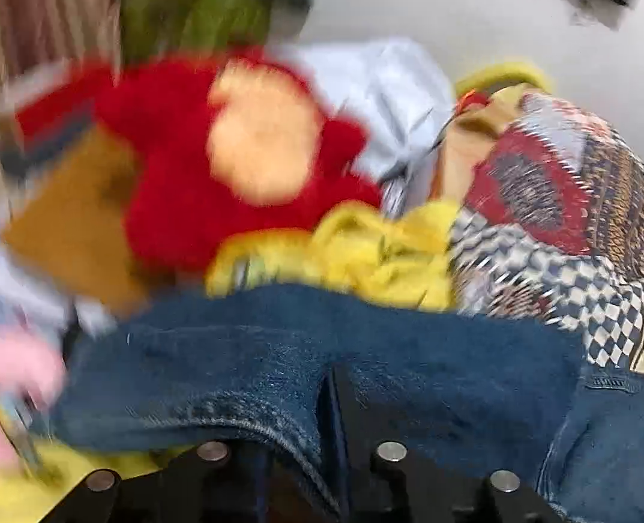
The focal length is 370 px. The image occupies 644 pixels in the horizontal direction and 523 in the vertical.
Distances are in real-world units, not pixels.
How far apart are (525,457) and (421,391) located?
0.252 ft

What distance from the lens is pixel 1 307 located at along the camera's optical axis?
12.79 inches

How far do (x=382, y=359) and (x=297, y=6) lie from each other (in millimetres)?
1497

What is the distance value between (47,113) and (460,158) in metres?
0.75

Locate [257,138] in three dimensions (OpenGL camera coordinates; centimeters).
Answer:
(-5.5, 10.9, -31.0)

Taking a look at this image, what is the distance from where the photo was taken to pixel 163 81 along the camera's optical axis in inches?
12.18

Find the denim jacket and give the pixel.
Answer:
(362, 356)

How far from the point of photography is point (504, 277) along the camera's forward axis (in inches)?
9.91

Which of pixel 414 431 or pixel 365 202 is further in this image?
pixel 365 202

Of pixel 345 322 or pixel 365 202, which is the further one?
pixel 365 202

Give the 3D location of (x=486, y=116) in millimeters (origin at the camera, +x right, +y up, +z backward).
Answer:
(227, 202, -447)

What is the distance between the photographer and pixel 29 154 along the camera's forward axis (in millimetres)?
529

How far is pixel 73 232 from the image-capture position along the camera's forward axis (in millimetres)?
325

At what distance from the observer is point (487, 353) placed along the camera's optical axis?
0.17 m

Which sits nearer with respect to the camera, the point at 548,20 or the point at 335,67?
the point at 335,67

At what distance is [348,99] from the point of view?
554 millimetres

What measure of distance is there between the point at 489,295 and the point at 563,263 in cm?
10.4

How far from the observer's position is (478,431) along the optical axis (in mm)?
149
